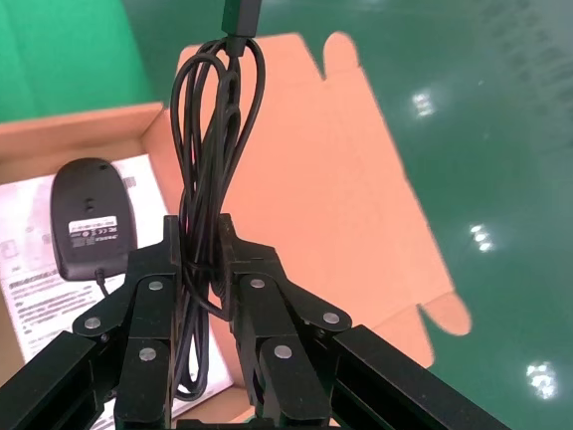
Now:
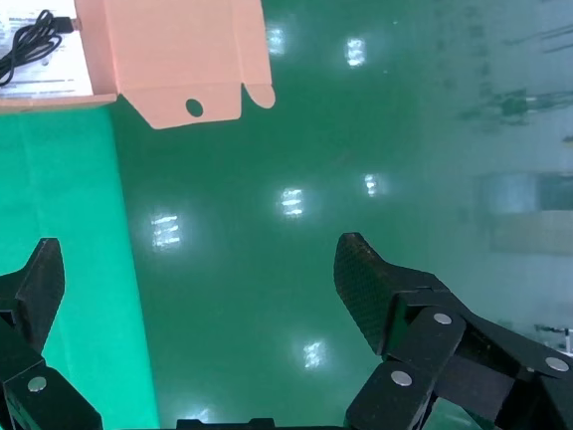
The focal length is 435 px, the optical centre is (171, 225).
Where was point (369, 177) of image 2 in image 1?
out of view
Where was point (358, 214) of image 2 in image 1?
out of view
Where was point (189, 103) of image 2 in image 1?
hidden
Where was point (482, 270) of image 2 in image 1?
out of view
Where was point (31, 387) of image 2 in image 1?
on the gripper
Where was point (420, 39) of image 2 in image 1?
out of view
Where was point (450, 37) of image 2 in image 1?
out of view
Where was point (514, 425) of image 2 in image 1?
on the gripper
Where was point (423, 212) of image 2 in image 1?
out of view
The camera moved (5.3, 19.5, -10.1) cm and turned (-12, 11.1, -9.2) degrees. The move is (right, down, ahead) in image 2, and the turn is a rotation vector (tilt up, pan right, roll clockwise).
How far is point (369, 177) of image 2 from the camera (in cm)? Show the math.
In image 1: out of view, so can't triangulate
Estimated depth ≈ 73.7 cm
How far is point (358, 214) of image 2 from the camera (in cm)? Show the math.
In image 1: out of view, so can't triangulate
Estimated depth ≈ 72.4 cm
